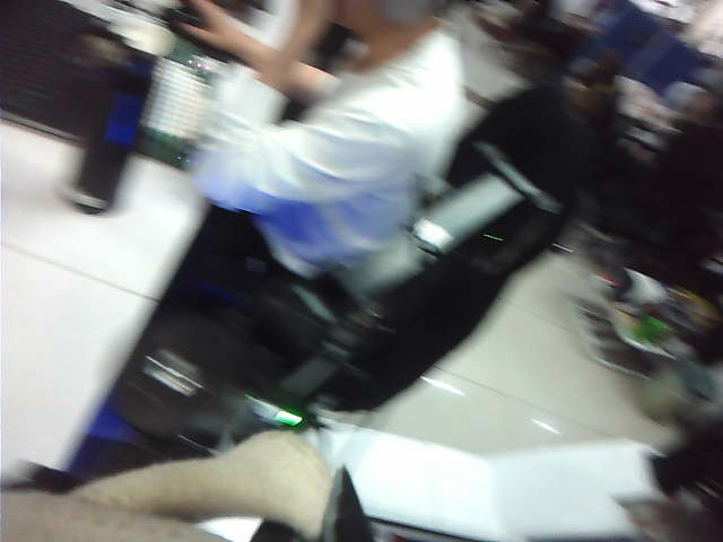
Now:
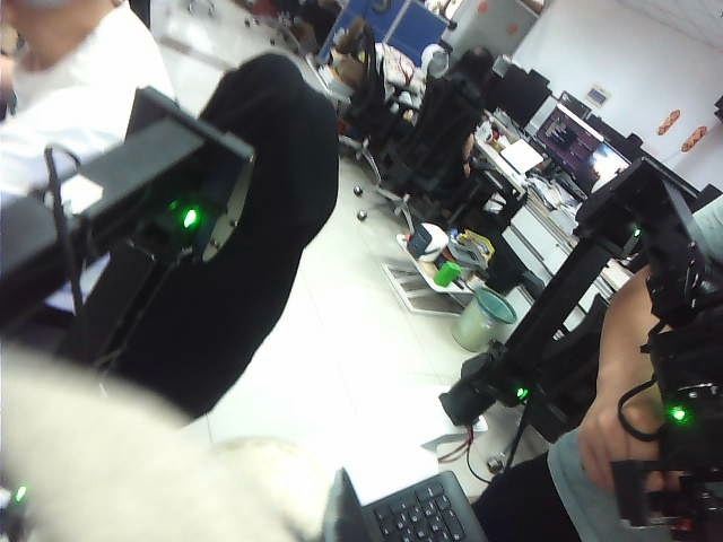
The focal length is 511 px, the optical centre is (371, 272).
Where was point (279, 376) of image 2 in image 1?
[449, 390]
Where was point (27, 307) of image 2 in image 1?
moved
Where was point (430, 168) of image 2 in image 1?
[651, 214]
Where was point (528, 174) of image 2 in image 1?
out of view
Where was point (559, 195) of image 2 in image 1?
out of view
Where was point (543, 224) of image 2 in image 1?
out of view
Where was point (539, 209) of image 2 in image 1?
out of view
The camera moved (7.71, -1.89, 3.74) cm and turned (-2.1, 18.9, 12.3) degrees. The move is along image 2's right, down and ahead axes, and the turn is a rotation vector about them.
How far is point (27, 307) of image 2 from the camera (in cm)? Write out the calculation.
Match in image 1: it moved, so can't triangulate
Depth ≈ 23.5 cm
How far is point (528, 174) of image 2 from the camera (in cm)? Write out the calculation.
Match in image 1: out of view, so can't triangulate
Depth ≈ 308.8 cm
